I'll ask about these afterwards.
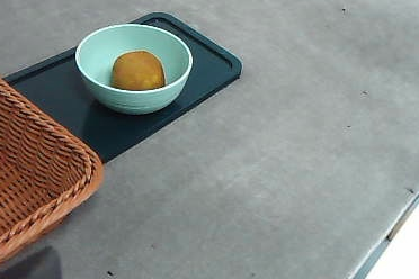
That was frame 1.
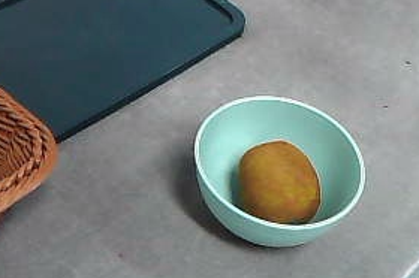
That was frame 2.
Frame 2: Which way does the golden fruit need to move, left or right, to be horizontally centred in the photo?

left

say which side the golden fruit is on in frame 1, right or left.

left

